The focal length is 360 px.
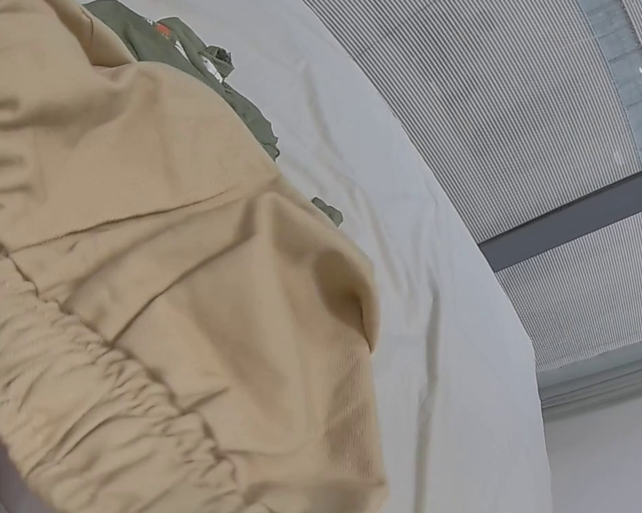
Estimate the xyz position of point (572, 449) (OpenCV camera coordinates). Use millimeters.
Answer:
(1442, 1003, 1539)

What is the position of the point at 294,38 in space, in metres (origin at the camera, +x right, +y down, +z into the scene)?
(-0.051, -0.441, 0.691)

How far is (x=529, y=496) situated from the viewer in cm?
64.0

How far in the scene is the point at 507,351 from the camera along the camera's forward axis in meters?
0.938

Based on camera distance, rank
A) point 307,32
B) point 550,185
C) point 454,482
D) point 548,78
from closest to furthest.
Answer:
point 454,482 → point 307,32 → point 548,78 → point 550,185

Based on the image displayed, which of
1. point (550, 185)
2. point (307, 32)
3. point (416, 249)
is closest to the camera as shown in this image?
point (416, 249)

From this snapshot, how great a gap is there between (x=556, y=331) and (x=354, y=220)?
5.495 feet

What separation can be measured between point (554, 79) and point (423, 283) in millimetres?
1108

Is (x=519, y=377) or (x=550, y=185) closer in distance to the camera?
(x=519, y=377)

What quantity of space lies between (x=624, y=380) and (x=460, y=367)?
5.471ft

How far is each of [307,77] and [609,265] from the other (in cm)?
153.8

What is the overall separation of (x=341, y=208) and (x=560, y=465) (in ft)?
6.741

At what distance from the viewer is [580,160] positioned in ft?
4.127

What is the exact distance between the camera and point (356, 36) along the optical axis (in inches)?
48.26

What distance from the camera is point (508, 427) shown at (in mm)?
685

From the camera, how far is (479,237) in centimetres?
157.2

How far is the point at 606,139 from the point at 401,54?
83.8cm

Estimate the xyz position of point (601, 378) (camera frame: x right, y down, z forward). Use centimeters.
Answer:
(148.4, 55.5, 149.3)

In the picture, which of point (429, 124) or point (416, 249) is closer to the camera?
point (416, 249)

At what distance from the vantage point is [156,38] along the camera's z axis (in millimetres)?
253

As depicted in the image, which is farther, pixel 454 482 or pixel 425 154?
pixel 425 154

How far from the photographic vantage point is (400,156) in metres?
0.870

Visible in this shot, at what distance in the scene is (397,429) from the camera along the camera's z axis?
35.3cm
